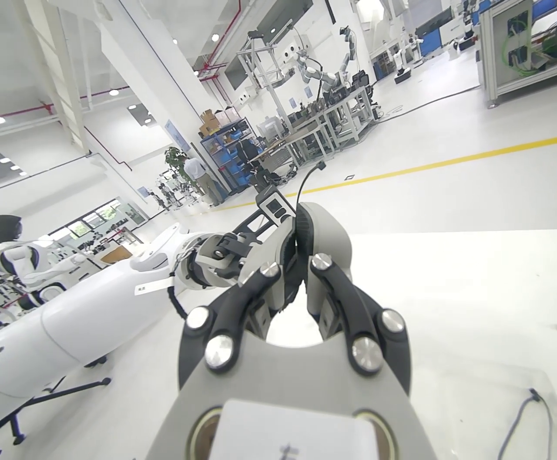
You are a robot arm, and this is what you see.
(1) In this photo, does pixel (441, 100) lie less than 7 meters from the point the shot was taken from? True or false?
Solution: true
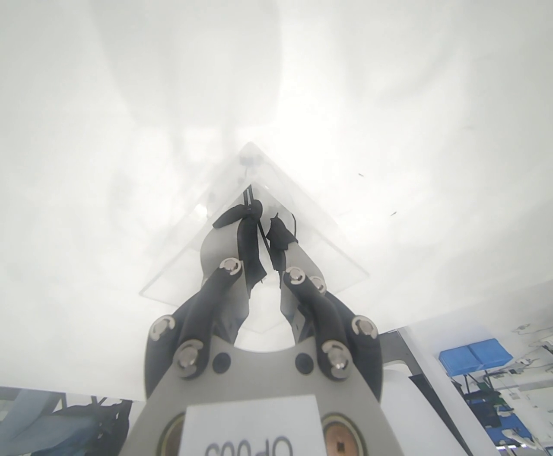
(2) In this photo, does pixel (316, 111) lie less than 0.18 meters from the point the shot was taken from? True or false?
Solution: true
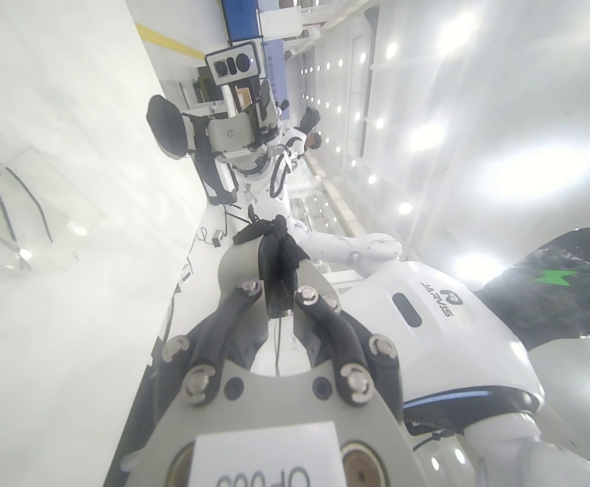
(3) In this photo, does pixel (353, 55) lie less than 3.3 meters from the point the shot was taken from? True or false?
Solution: false
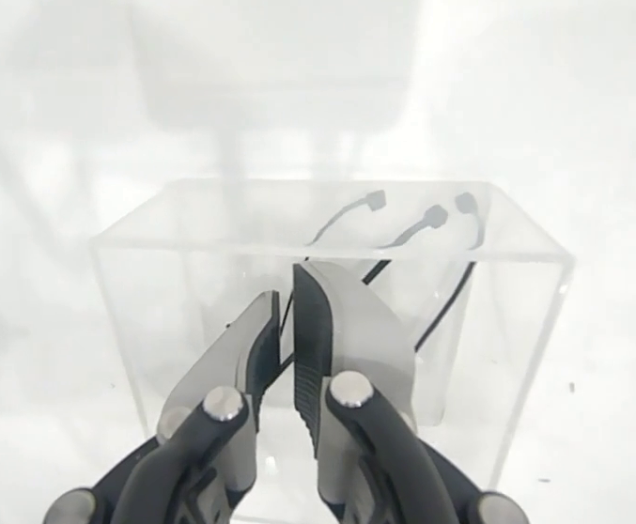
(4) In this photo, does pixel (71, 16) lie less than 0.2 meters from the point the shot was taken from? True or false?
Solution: true
